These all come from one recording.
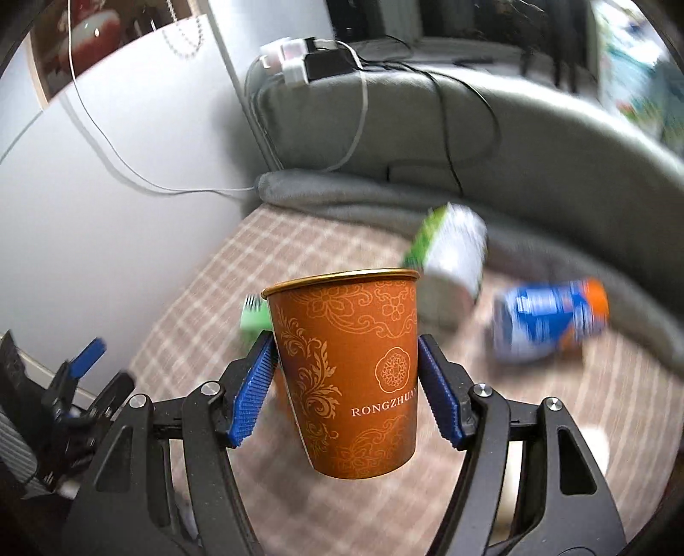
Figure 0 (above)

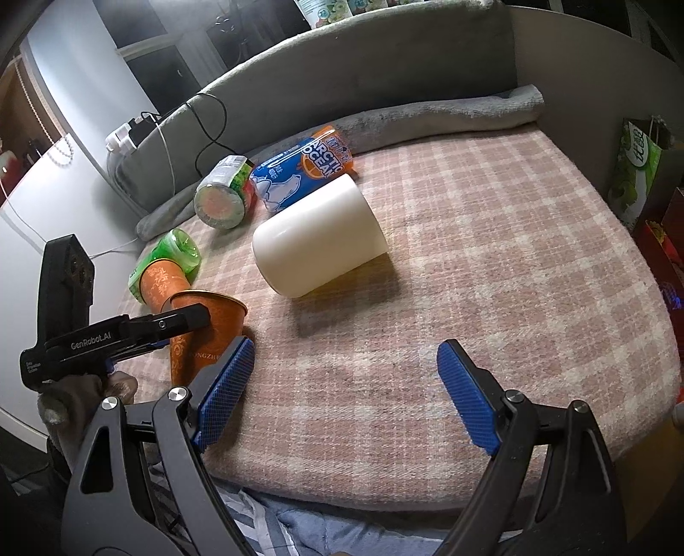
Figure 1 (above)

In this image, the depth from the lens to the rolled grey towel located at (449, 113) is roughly 27.7 cm.
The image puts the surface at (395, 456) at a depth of 13.0 cm.
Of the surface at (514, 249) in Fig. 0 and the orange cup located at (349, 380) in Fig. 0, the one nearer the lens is the orange cup located at (349, 380) in Fig. 0.
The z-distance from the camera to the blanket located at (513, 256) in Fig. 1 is 17.7 cm.
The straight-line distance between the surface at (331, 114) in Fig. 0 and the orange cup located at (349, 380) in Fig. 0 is 33.7 cm.
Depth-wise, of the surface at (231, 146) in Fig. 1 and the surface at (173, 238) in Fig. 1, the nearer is the surface at (173, 238) in Fig. 1.
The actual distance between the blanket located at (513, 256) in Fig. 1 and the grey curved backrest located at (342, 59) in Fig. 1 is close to 33.0 cm.
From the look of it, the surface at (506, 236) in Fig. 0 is 25.1 cm from the camera.
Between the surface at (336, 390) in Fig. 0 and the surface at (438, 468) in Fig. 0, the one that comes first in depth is the surface at (336, 390) in Fig. 0.
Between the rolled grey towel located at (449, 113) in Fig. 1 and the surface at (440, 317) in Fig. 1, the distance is 26.6 cm.
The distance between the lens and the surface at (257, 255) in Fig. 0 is 38.3 cm.
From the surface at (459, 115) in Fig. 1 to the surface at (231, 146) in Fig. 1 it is 37.2 cm.
